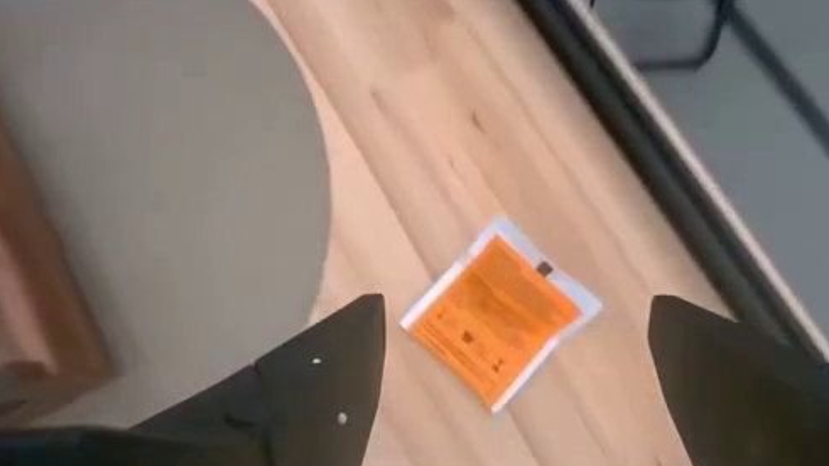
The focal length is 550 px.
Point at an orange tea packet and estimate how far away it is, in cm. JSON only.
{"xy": [498, 311], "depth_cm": 27.8}
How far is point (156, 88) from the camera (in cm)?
28.9
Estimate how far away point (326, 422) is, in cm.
7.3
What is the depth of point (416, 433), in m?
0.260
